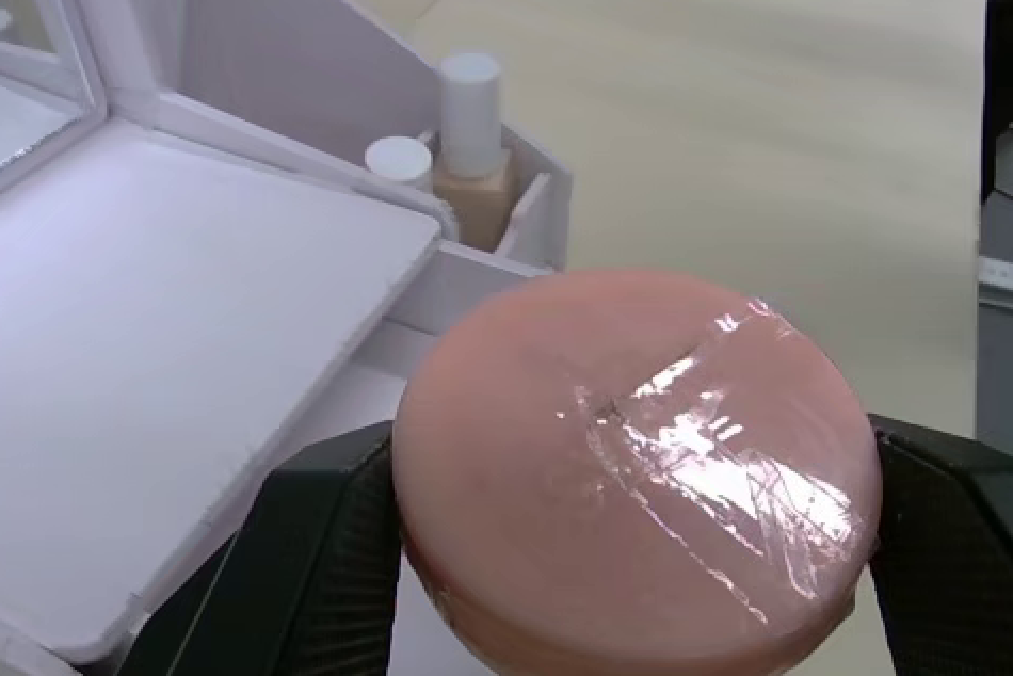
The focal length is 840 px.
### Looking at the white cap seen at (470, 77), how wide is it in inches?
1.0

### How big is the white cap seen at (470, 77) along its longest side in inches?
1.9

### Give me the range from the camera to the white cap seen at (470, 77). I need it in inches.
12.8

